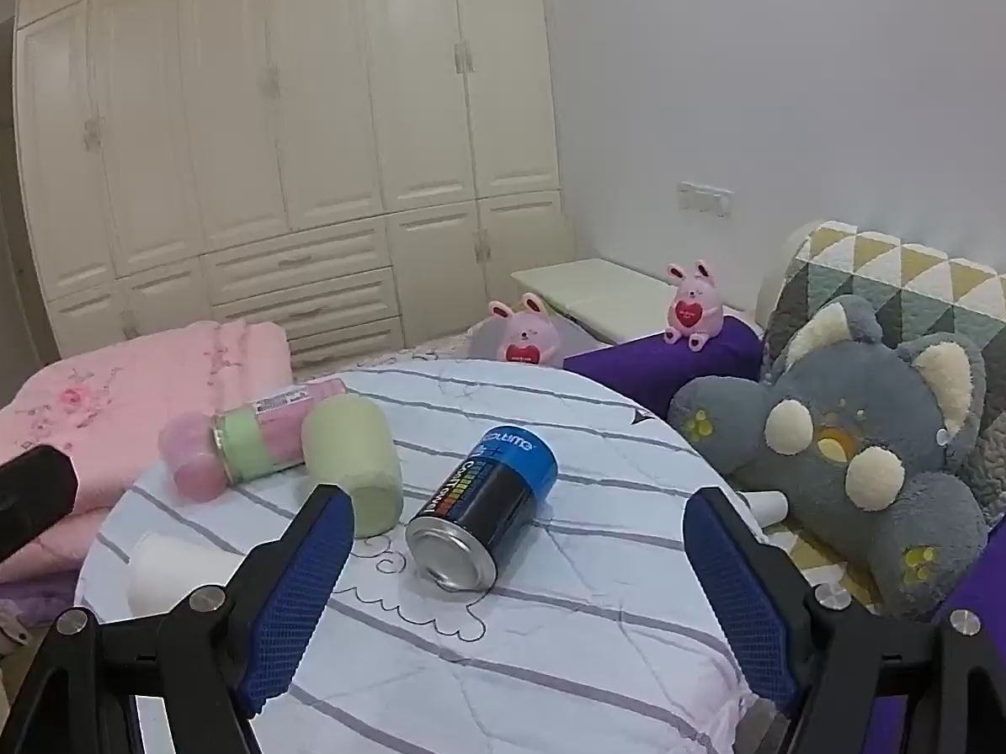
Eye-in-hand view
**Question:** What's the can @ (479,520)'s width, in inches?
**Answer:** 2.3 inches

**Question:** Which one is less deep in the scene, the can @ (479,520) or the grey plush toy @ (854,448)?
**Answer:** the can

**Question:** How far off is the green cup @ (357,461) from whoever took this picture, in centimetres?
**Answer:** 35.7 centimetres

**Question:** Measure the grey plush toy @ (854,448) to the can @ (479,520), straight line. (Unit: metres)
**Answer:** 0.622 metres

